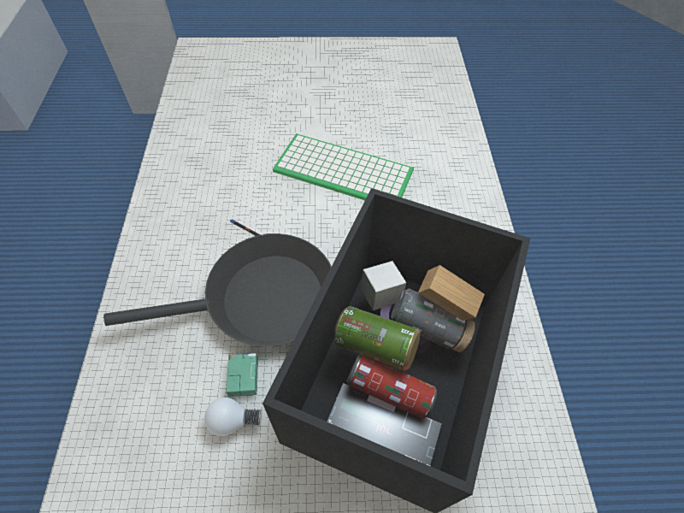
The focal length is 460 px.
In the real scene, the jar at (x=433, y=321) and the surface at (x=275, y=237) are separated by 36.1 cm, point to point.
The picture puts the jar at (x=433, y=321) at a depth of 74.2 cm.
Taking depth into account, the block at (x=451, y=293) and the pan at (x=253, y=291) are 38.6 cm apart.
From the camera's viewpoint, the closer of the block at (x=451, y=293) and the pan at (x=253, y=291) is the block.
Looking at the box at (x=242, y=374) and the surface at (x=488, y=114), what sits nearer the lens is the box at (x=242, y=374).
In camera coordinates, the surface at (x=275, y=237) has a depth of 92.3 cm.
